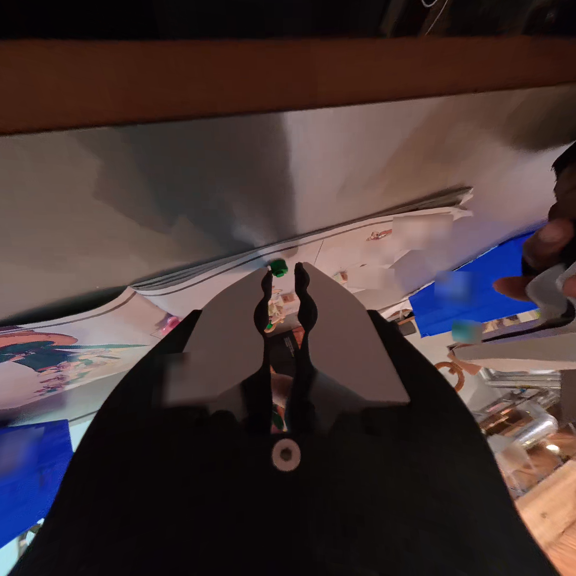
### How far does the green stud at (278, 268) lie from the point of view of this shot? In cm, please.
The green stud at (278, 268) sits about 14.0 centimetres away.

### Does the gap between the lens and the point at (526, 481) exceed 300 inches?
no

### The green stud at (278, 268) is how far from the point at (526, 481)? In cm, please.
541.9 centimetres

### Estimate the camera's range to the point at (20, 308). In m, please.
0.098 metres.

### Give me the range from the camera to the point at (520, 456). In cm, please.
About 311.3 centimetres.

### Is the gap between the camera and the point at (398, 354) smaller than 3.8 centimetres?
no

